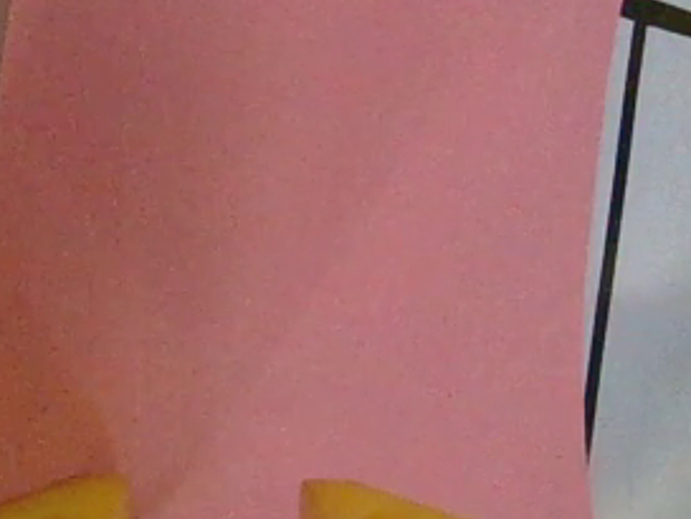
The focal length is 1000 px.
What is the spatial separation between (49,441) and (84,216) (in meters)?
0.020

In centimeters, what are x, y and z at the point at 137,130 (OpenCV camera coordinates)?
(-1.9, -1.2, 8.9)

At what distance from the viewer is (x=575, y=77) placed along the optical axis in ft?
0.461

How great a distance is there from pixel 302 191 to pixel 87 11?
32 millimetres

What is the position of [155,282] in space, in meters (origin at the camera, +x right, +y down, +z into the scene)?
(-0.018, 0.002, 0.093)

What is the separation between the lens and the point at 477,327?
13.3 cm

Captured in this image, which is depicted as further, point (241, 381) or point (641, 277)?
point (641, 277)

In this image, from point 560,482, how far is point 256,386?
6.7 centimetres

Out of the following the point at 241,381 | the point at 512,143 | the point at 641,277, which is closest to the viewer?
the point at 241,381

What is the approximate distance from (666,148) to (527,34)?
0.143ft

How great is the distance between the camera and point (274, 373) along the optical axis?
0.107 meters

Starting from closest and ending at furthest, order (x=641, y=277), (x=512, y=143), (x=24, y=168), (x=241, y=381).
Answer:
(x=24, y=168), (x=241, y=381), (x=512, y=143), (x=641, y=277)

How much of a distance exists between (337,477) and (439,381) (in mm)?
20

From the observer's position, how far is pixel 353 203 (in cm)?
11.2

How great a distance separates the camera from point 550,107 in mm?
137

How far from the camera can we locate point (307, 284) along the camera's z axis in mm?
109

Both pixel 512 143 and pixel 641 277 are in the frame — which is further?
pixel 641 277

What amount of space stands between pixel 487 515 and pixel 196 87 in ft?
0.253

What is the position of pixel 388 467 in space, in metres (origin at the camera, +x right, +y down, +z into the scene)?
(0.005, 0.024, 0.124)

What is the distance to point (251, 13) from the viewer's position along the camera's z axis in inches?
3.80

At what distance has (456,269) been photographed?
0.128 metres

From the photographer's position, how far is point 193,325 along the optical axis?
9.8 centimetres

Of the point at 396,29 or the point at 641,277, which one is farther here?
the point at 641,277
